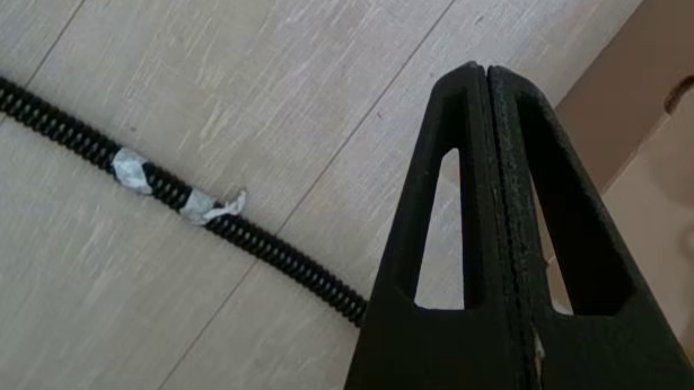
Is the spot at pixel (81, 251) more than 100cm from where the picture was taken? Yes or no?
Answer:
No
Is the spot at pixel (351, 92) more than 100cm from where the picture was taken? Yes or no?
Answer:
No
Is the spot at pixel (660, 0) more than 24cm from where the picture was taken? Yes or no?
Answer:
Yes
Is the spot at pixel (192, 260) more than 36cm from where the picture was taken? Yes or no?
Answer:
Yes
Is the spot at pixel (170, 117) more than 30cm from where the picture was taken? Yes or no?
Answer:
Yes
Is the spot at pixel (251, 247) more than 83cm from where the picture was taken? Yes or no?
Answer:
No
